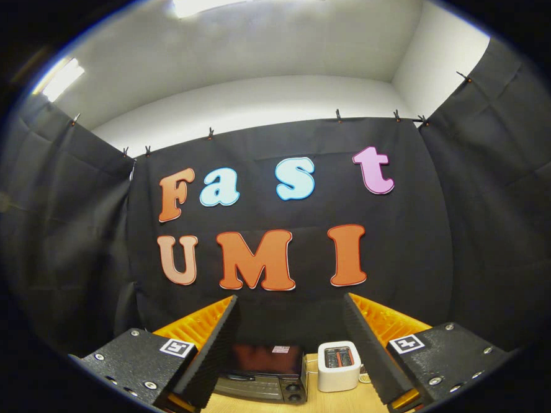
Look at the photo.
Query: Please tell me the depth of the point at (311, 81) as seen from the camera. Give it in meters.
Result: 1.808 meters
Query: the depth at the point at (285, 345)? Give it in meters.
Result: 0.667 meters
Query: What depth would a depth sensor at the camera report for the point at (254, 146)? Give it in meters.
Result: 1.013 meters
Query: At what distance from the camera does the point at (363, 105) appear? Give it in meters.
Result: 1.642 meters
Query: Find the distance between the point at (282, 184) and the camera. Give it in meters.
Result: 0.902 meters
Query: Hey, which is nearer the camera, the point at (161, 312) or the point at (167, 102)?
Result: The point at (161, 312)
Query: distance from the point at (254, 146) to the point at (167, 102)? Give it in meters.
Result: 1.916 meters
